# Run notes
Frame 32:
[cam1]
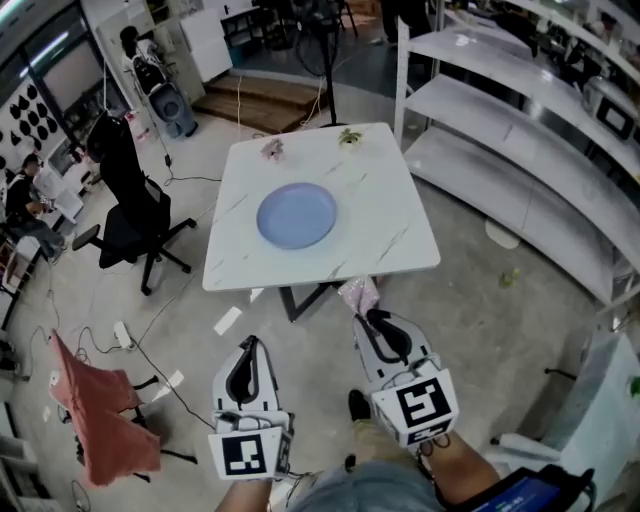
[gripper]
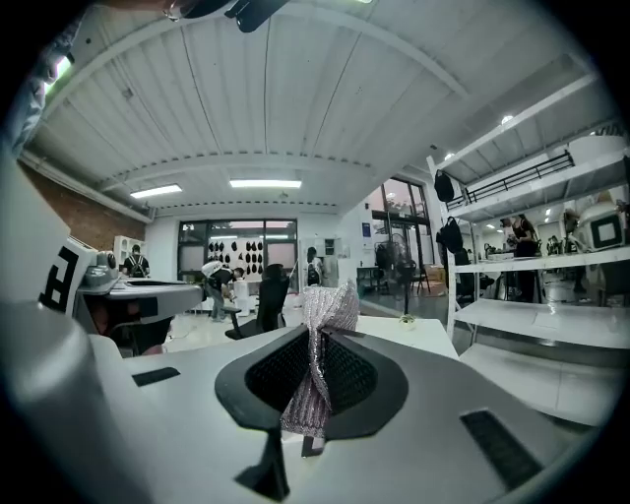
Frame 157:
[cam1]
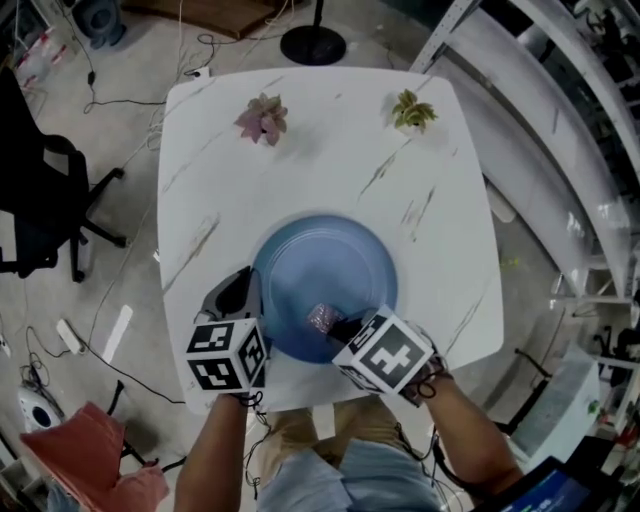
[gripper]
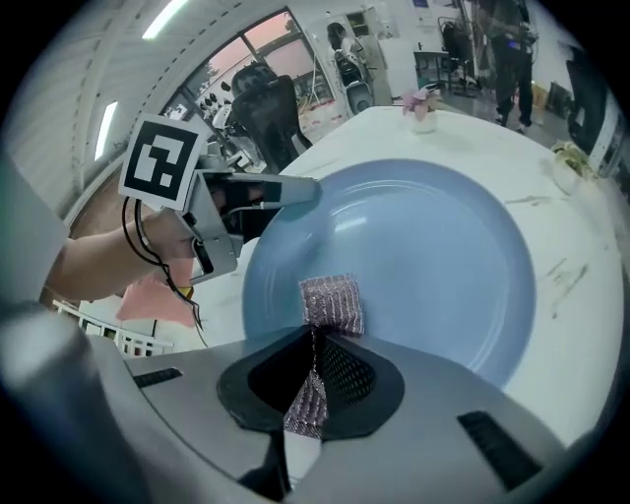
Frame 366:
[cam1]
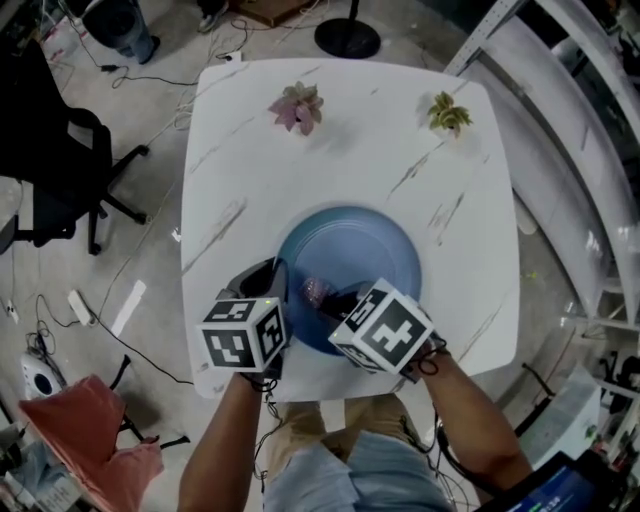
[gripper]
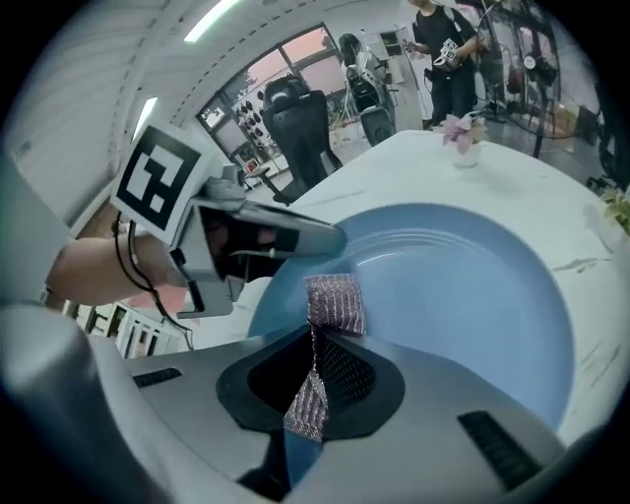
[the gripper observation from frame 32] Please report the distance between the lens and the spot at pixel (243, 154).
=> 1.9 m.
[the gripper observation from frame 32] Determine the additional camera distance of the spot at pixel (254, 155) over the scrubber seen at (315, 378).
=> 1.9 m.
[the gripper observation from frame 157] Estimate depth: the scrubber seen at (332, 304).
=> 0.1 m.
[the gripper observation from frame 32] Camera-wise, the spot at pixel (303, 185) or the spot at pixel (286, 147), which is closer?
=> The spot at pixel (286, 147).
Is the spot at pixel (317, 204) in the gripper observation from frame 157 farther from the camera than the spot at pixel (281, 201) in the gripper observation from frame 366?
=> Nope.
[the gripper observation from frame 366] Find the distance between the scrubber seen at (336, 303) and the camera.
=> 0.1 m.
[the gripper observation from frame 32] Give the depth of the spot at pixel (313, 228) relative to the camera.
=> 4.0 m.
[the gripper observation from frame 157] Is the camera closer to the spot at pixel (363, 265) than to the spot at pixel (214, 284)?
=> Yep.
